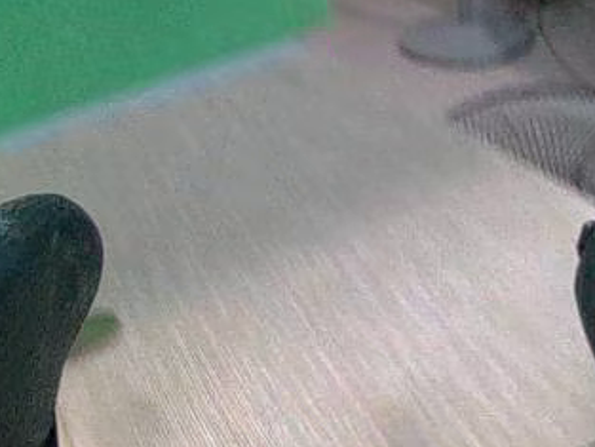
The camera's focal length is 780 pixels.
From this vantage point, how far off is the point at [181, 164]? ~404 millimetres
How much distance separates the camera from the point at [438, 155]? ~377 millimetres
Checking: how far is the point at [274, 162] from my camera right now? ~394 millimetres
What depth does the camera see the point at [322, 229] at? ~342 millimetres
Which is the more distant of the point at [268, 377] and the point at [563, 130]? The point at [563, 130]
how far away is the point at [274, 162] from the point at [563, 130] ~514 millimetres
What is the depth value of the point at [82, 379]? ~280 millimetres
